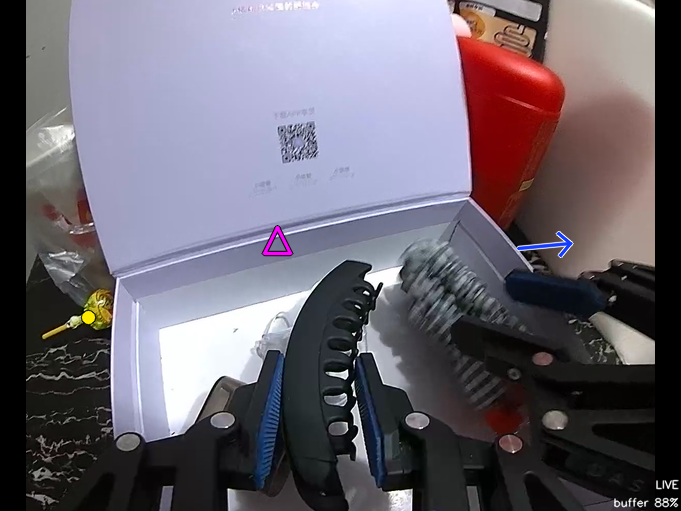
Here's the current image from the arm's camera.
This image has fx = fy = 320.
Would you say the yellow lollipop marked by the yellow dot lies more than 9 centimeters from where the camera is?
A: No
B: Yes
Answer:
B
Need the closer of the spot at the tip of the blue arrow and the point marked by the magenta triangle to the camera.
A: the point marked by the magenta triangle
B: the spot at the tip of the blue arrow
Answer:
A
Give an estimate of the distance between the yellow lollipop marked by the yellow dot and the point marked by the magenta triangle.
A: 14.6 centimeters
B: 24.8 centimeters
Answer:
A
